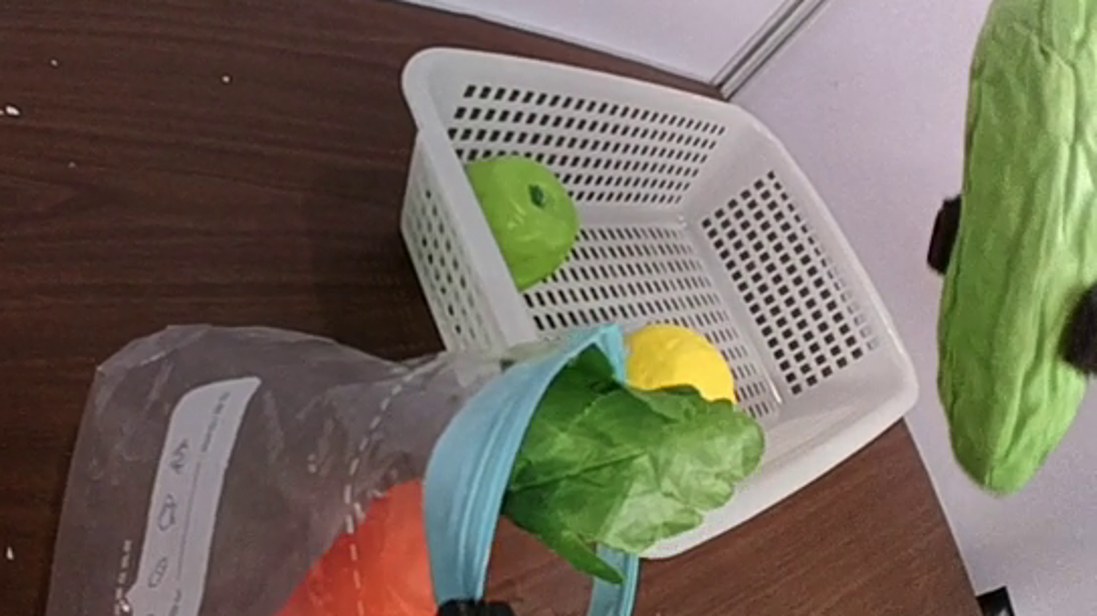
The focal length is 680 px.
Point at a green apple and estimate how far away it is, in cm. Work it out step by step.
Pixel: (528, 209)
Endpoints: (505, 156), (555, 266)
Apparent size = sqrt((555 - 505)^2 + (266 - 156)^2) = 121 px
True size ≈ 6.5 cm
Distance = focal length * true size / apparent size = 680 * 6.5 / 121 = 36.5 cm
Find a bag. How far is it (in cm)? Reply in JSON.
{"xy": [205, 606], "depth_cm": 21.2}
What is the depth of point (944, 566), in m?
0.495
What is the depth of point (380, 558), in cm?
17.6
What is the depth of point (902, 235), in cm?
66.3
